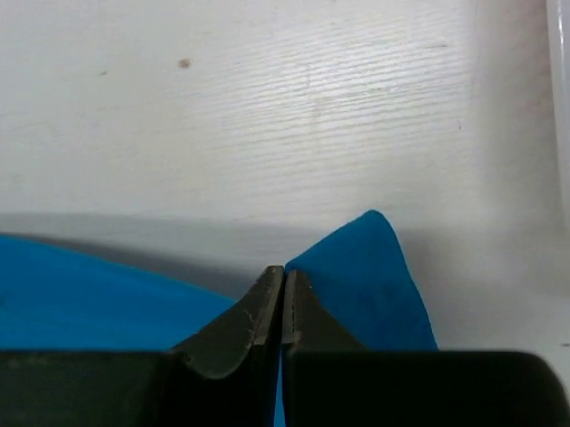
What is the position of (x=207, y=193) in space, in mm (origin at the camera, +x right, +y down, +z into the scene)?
(-47, -12, 271)

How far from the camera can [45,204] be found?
11.90 inches

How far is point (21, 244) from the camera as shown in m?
0.30

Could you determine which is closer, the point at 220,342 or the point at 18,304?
the point at 220,342

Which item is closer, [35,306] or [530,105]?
[530,105]

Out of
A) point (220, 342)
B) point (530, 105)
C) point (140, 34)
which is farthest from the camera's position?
point (140, 34)

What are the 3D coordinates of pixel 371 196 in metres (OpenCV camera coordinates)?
(0.049, -0.009, 0.244)

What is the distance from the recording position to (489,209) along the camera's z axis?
9.01 inches

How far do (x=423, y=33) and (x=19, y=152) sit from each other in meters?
0.27

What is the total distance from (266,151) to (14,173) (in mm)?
181

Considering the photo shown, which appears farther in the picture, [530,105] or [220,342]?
[530,105]

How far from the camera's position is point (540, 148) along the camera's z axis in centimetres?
22.0

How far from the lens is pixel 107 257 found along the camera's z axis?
29.4 cm

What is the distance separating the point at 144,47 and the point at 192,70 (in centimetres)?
3.5

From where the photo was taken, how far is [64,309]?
0.969 feet

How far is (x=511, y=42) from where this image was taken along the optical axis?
219mm

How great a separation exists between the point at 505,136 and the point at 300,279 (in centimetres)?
15.3

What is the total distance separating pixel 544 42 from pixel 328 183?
0.13m

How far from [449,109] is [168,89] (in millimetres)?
163

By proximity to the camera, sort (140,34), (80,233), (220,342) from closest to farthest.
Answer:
1. (220,342)
2. (140,34)
3. (80,233)

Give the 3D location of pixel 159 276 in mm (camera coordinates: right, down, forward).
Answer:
(-78, 40, 278)

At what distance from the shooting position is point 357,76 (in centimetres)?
24.0

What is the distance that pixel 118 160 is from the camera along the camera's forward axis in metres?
0.28
